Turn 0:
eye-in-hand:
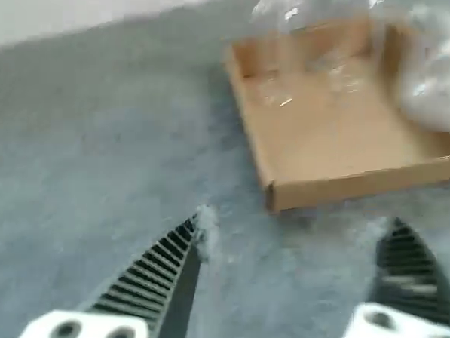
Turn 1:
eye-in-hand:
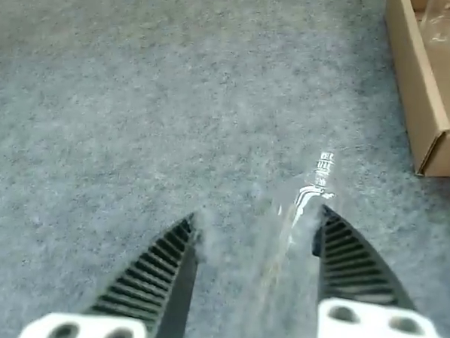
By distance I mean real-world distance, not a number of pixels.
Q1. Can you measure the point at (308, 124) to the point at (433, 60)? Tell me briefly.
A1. 98 mm

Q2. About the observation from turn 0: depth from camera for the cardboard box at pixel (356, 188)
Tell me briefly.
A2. Roughly 235 mm.

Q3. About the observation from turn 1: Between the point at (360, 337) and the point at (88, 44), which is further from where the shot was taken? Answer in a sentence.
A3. It would be the point at (88, 44).

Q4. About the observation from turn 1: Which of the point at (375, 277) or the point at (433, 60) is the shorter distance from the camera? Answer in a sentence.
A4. The closer one is the point at (375, 277).

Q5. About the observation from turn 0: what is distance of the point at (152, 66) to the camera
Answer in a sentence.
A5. That's 364 mm.

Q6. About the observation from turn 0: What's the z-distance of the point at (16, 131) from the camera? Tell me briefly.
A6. About 331 mm.

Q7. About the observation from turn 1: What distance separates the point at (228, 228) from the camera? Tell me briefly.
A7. Roughly 200 mm.

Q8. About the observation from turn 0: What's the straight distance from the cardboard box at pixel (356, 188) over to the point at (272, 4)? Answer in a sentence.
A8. My estimate is 140 mm.

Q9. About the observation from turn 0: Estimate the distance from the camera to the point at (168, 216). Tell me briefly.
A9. About 263 mm from the camera.

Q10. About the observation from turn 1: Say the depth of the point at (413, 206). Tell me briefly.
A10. 187 mm.

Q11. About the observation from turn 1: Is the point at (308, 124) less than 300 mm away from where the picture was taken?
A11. yep

